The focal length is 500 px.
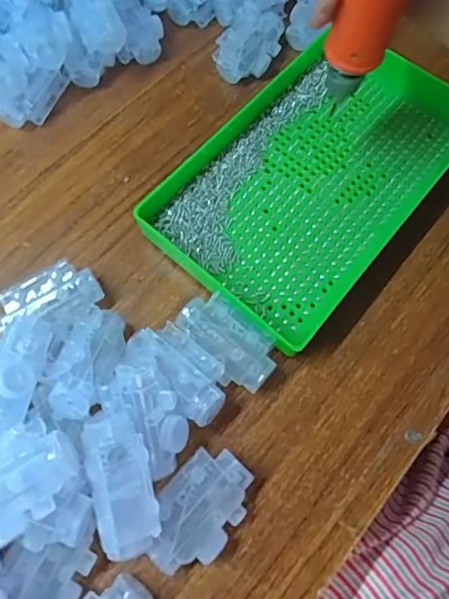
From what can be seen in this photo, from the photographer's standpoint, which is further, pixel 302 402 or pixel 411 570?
pixel 411 570

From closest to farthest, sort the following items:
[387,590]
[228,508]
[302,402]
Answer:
[228,508], [302,402], [387,590]

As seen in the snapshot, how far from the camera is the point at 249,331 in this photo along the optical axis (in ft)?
1.094

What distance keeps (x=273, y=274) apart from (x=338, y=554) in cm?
17.6

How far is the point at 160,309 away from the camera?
1.208 feet

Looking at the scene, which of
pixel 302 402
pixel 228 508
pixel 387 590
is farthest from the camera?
pixel 387 590

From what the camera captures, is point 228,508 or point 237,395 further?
point 237,395

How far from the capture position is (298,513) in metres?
0.329

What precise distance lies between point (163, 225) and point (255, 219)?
69mm

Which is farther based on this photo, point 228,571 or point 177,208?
point 177,208

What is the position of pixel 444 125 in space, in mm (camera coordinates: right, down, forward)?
(176, -140, 392)

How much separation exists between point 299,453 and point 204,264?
0.455ft

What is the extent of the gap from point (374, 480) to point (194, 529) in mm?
116

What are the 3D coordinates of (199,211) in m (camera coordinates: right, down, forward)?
(-0.018, -0.066, 0.371)

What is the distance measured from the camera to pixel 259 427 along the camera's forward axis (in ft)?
1.130

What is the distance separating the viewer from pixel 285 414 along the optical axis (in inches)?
13.66

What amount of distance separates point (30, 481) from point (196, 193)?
217 millimetres

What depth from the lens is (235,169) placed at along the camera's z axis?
0.381 metres

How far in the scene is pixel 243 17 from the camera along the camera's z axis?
40.8 centimetres

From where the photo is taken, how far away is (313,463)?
338mm

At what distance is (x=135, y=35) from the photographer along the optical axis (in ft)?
1.342

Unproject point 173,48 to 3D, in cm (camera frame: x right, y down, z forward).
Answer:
(-4.7, -22.9, 43.4)

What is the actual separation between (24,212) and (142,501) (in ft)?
0.763
